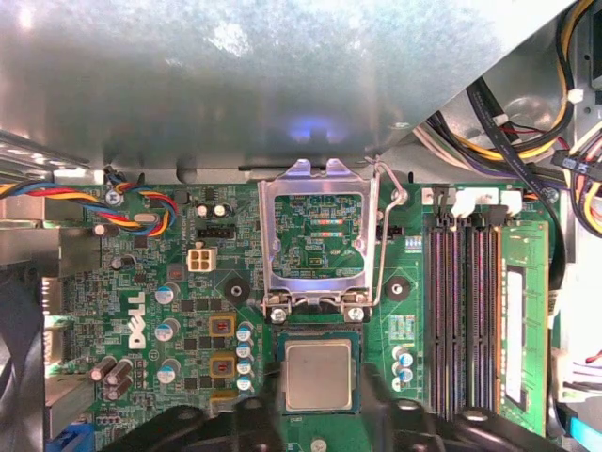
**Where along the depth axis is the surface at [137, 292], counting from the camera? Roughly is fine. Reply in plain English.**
The depth of the surface at [137, 292] is 7 inches.

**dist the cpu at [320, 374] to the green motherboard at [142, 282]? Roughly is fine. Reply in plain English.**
Going straight from the cpu at [320, 374] to the green motherboard at [142, 282] covers 4 inches.

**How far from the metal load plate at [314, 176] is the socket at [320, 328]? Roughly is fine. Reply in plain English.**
The 3D distance between the socket at [320, 328] and the metal load plate at [314, 176] comes to 3 inches.

